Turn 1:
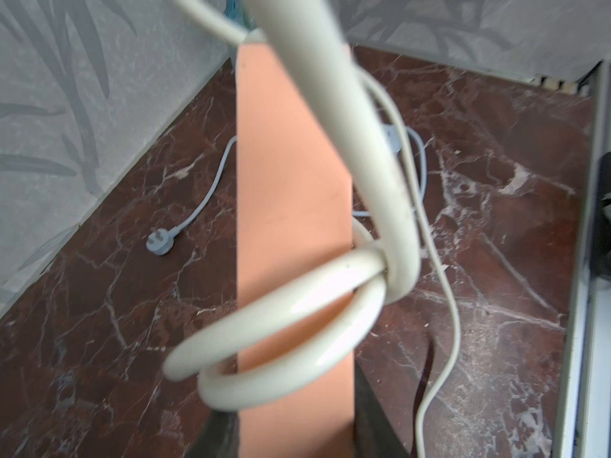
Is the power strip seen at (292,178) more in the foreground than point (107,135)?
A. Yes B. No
A.
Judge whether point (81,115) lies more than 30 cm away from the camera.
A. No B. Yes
B.
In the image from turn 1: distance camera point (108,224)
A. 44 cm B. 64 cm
A.
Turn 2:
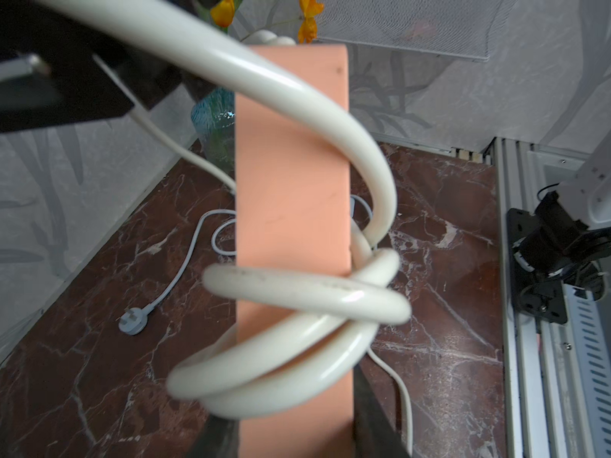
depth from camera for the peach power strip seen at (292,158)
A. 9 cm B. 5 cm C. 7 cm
C.
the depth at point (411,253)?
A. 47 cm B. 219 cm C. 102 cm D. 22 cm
A.
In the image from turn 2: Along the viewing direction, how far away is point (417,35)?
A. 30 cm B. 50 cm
B.
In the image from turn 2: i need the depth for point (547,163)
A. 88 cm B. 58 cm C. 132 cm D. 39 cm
B.
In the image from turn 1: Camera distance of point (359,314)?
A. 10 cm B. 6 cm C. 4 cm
B.
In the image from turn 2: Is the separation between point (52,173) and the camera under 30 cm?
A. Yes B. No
B.
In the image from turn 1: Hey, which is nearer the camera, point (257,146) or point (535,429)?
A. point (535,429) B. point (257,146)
B.
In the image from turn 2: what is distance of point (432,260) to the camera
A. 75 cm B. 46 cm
B.
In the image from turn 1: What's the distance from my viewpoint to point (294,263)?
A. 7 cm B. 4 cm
A.
